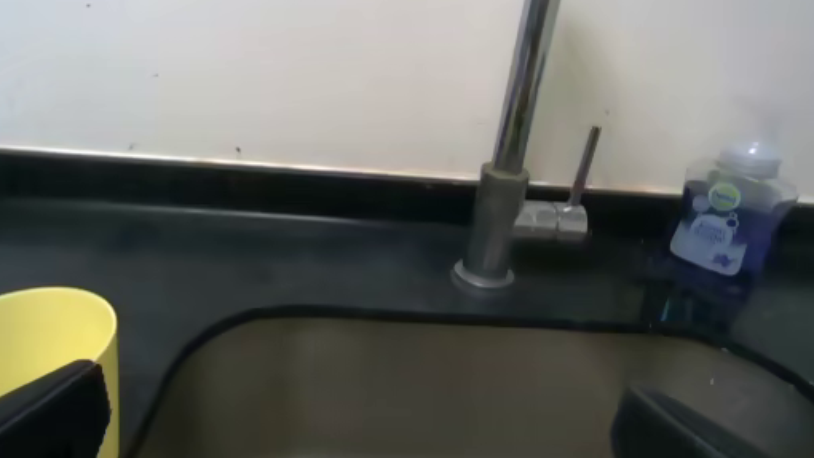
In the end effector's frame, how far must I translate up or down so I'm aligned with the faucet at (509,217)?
For the arm to point straight at the faucet at (509,217), its up/down shift in the gripper's frame is 0.112 metres down.

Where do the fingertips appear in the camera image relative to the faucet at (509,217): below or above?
In the camera image, the fingertips are below the faucet at (509,217).

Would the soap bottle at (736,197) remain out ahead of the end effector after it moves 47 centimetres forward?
No.

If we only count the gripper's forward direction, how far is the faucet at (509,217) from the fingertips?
0.282 metres more.

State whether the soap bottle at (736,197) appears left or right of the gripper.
right

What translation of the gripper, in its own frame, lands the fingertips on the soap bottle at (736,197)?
Move the gripper 0.299 metres right, 0.109 metres down and 0.315 metres forward.

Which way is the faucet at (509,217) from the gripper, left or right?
right

